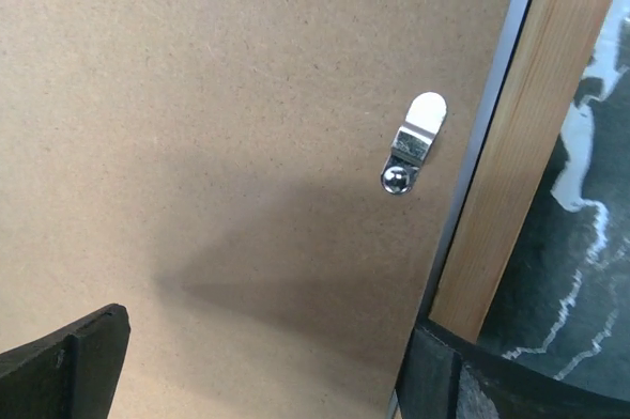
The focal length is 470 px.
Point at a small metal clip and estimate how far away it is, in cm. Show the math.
Pixel: (425, 117)
Edges: (389, 191), (436, 94)
Span in the image = sqrt((436 - 389)^2 + (191 - 94)^2) = 108 px
Actual span: about 2.6 cm
Depth = focal length * actual span / span in the image = 470 * 2.6 / 108 = 11.3 cm
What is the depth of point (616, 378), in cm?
14.0
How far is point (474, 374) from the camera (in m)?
0.087
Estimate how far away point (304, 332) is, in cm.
15.6
